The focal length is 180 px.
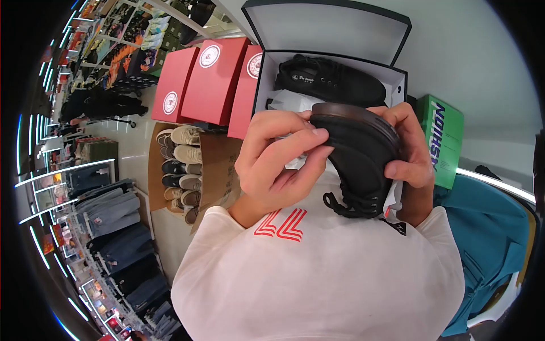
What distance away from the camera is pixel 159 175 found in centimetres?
103.7

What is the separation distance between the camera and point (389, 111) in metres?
0.157

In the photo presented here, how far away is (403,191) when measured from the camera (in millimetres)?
272

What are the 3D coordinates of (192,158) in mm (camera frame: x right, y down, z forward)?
(-522, -84, 925)

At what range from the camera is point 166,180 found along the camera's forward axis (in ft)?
3.631

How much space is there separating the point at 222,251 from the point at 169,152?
1.008m

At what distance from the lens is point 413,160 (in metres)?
0.171

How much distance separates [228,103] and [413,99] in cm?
75.5

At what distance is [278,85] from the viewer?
0.419 m

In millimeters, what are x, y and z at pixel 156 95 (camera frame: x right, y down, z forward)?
(-576, -354, 589)

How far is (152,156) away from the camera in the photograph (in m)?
0.939

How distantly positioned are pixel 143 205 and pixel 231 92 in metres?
2.824

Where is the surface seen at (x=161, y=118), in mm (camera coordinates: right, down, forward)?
(-525, -238, 599)

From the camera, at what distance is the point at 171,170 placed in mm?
1019

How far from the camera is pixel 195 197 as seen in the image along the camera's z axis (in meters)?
1.026

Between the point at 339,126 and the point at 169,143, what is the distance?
111.8cm
